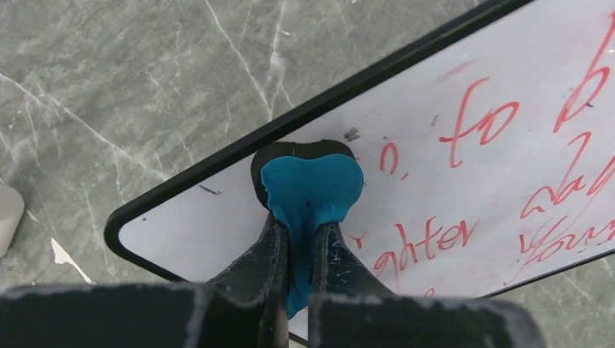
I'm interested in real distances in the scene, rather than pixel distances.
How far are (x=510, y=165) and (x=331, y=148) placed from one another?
85 millimetres

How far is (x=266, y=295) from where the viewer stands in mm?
70

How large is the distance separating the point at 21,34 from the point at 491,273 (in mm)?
410

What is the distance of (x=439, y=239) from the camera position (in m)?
0.188

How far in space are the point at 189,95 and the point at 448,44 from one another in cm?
25.9

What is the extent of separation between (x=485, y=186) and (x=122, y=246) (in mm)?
159

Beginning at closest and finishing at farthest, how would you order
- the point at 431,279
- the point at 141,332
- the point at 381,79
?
the point at 141,332, the point at 381,79, the point at 431,279

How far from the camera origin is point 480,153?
0.148m

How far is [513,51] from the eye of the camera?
0.117 m

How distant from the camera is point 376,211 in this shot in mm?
164

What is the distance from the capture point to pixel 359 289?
0.075 meters

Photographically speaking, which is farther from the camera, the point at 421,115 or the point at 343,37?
the point at 343,37

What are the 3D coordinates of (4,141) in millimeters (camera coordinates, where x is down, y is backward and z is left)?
(-25, -302, 239)

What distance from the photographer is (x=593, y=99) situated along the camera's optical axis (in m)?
0.136

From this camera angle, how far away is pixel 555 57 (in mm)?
121

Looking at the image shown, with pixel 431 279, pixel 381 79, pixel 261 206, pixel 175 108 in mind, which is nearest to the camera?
pixel 381 79

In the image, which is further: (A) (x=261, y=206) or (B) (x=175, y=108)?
(B) (x=175, y=108)

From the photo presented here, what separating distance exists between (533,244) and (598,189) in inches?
1.84

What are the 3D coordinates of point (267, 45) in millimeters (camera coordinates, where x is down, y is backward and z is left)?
(-118, -343, 37)

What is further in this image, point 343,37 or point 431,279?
point 343,37

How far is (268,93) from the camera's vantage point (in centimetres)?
33.3

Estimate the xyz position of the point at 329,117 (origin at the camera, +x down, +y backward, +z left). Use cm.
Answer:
(-1.9, -12.7, -0.8)

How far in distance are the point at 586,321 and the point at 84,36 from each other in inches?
20.01
